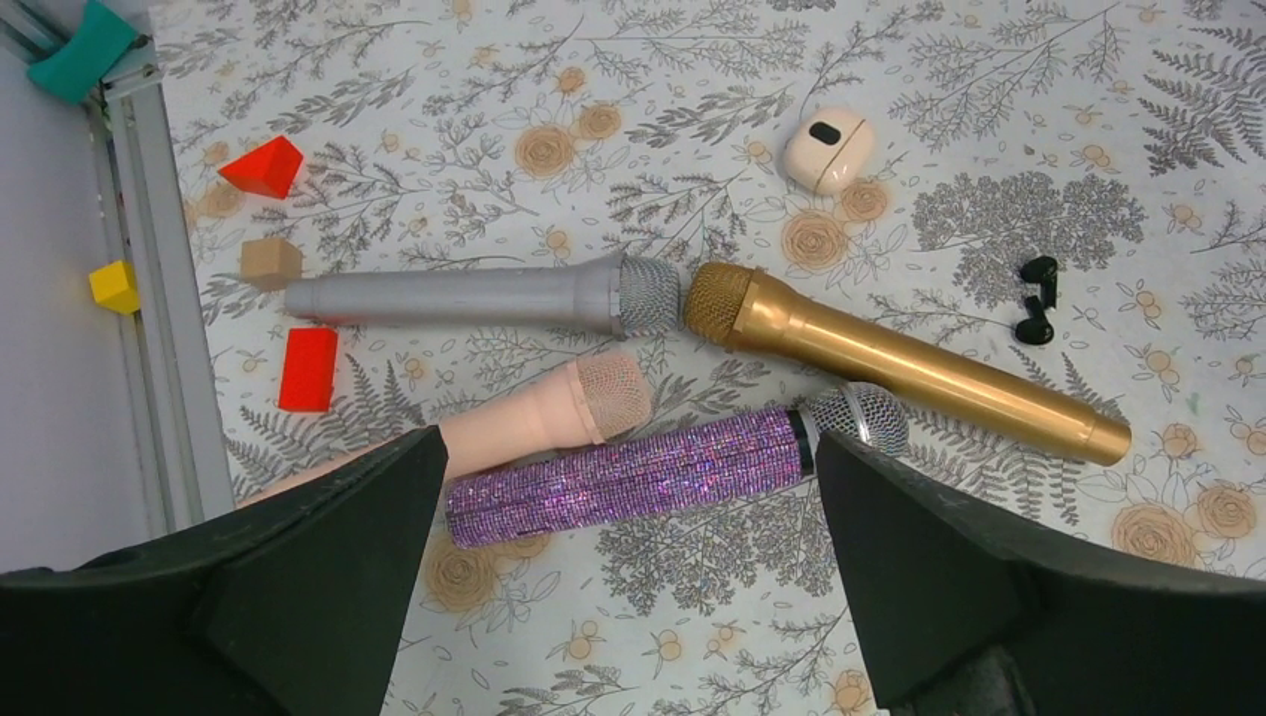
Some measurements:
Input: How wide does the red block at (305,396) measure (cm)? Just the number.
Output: 3
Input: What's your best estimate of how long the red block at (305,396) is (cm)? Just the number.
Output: 5
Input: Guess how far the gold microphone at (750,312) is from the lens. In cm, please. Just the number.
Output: 33
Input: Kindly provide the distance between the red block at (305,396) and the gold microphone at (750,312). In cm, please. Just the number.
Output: 26
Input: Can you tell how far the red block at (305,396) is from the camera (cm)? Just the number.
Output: 38
